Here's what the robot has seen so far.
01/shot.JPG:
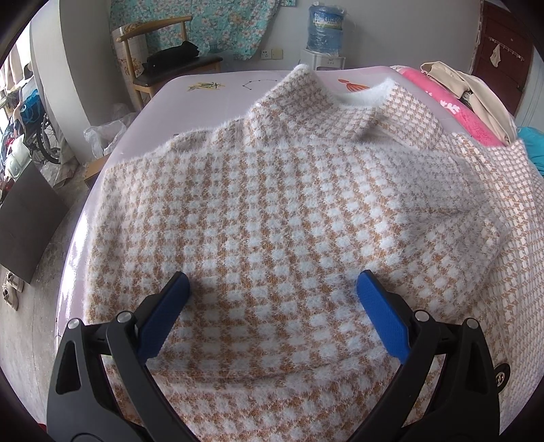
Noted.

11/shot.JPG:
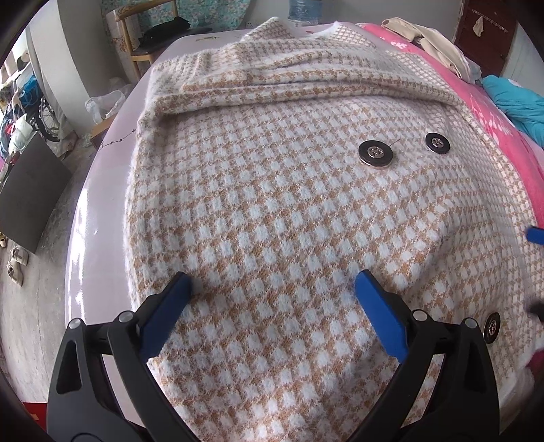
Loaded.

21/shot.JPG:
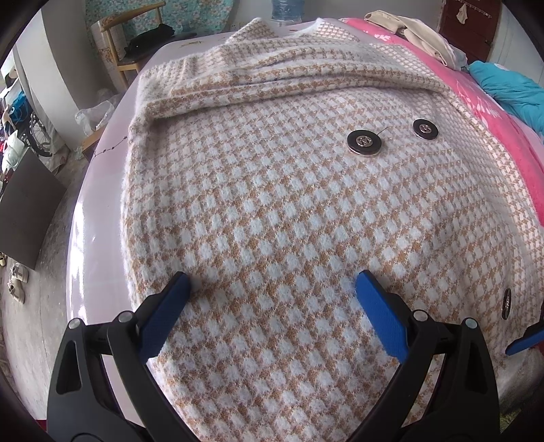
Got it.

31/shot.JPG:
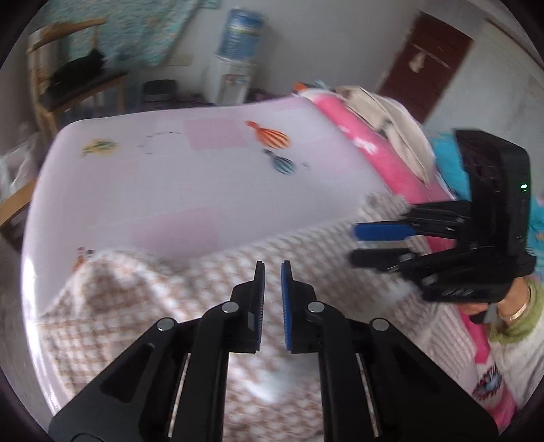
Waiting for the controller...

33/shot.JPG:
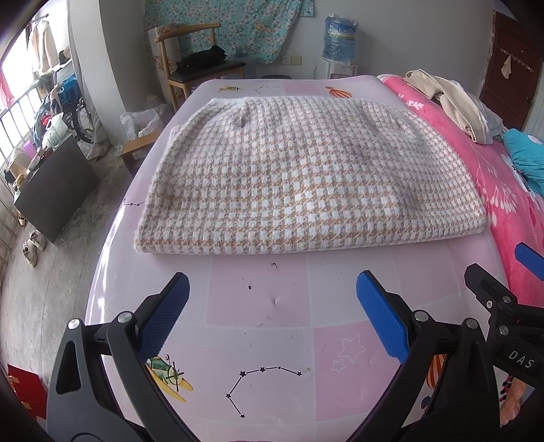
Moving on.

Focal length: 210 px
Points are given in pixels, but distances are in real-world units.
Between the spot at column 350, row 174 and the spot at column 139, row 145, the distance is 1067 mm.
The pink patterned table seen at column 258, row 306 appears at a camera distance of 180 mm.
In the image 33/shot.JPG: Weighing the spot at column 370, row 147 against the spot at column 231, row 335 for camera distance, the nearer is the spot at column 231, row 335.
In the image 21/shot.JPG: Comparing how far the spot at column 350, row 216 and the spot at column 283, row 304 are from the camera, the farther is the spot at column 350, row 216.
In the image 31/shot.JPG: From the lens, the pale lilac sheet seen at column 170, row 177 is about 235 mm away.
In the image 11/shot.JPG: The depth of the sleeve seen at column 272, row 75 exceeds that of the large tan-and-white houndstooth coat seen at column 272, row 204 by 45 mm.
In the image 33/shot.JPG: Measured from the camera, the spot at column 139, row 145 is 870 mm away.
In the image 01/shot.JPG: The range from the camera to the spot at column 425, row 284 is 96 mm.
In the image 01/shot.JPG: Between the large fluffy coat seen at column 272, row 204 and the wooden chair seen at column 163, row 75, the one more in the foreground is the large fluffy coat.
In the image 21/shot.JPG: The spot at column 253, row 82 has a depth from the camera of 172 mm.
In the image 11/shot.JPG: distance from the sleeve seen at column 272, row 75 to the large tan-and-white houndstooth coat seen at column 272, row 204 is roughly 137 mm
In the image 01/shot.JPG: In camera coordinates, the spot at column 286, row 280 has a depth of 110 mm.
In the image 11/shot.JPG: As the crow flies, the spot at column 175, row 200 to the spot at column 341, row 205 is 104 mm.
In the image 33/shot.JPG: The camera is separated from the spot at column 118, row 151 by 1174 mm.
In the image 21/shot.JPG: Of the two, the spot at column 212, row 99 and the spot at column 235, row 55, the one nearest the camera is the spot at column 212, row 99.
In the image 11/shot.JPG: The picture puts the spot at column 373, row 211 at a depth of 120 mm.
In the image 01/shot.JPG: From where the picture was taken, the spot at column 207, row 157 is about 150 mm away.
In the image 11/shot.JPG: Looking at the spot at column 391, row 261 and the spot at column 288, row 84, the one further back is the spot at column 288, row 84.
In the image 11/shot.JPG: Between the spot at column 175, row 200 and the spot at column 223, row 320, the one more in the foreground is the spot at column 223, row 320.
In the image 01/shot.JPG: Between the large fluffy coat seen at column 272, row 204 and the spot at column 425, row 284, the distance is 111 mm.
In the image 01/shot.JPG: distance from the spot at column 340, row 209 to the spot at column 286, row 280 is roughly 57 mm
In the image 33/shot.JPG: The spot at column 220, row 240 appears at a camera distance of 195 mm.
